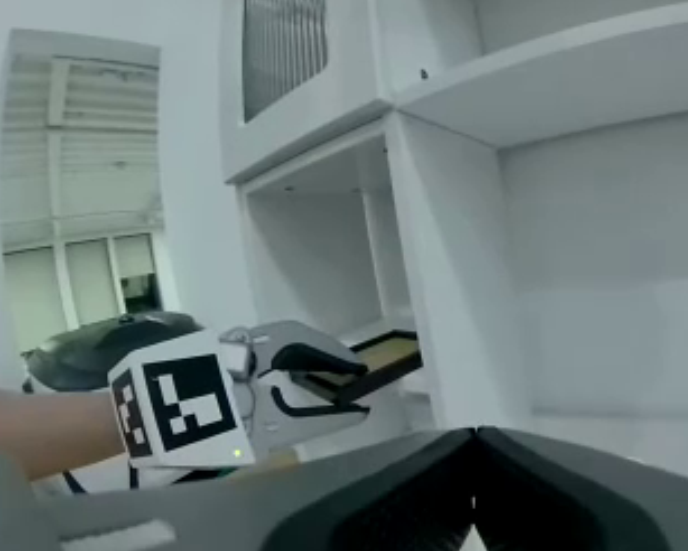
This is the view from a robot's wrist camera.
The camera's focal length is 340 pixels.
the surface at (523, 222) rearward offset from the surface at (222, 377) (inches): 7.7
distance camera to the surface at (485, 66) (inches): 8.3
the surface at (568, 251) z-depth (inches): 15.2
the surface at (563, 294) compared to the surface at (447, 323), nearer: surface at (447, 323)
the surface at (617, 482) z-depth (inches): 2.1
